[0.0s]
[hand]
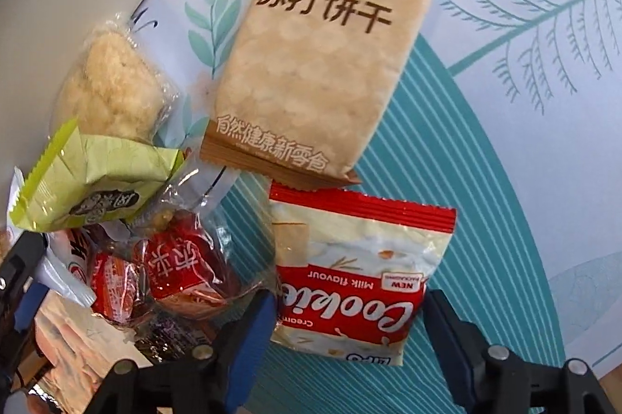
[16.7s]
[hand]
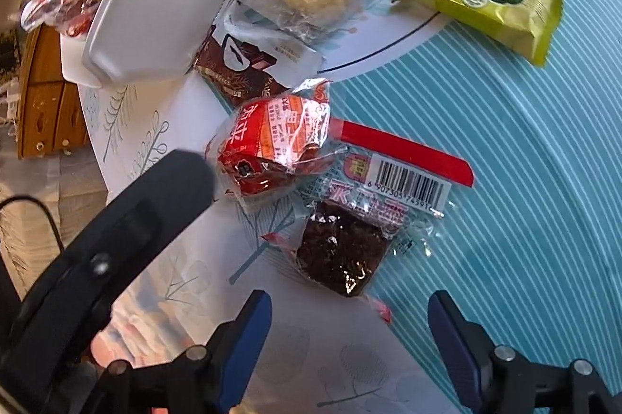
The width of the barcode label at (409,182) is 1.6 cm.
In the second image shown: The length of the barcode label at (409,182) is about 3.7 cm.
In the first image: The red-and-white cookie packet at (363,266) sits 10.4 cm from the camera.
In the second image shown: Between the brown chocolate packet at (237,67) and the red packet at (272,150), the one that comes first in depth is the red packet.
